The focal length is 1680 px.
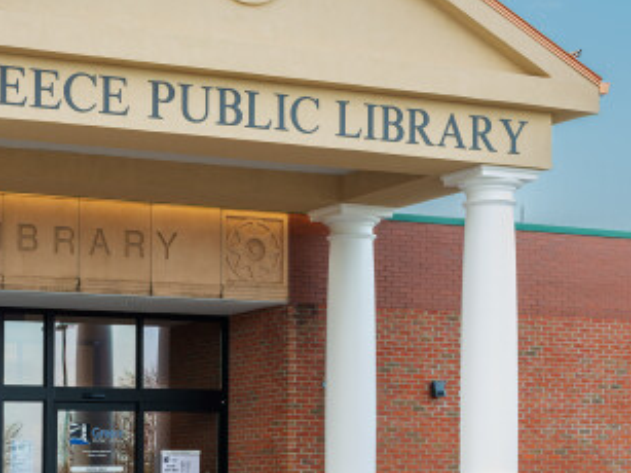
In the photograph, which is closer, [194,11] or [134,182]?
[194,11]

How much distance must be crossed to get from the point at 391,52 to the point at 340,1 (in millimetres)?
811

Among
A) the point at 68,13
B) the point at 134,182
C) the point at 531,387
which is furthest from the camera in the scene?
the point at 531,387

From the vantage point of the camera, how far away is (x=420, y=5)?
740 inches

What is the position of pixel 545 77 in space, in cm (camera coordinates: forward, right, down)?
(1930, 260, -180)

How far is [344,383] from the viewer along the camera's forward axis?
22041 mm

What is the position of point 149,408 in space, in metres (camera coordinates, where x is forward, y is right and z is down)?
(23.46, -2.33, 2.40)

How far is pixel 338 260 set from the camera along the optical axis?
22.2m

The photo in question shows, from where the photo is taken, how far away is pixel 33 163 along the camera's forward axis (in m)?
20.1

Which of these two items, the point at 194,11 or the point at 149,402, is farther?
the point at 149,402

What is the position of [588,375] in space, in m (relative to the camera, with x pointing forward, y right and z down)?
(25.45, 4.08, 2.08)

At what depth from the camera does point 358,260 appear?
2210cm

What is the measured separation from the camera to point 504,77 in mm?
18959

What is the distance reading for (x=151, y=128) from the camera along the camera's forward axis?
16898 millimetres

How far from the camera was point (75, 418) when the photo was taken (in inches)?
901

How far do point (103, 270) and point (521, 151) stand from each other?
576 cm

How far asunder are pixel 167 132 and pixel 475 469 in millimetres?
5487

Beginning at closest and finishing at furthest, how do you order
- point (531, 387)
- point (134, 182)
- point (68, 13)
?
point (68, 13) → point (134, 182) → point (531, 387)

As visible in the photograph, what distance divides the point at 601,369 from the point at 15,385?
350 inches

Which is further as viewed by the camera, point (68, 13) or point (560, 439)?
point (560, 439)

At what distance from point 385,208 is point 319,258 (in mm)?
1582

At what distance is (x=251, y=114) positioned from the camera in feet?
57.6

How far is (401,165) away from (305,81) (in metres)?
1.98
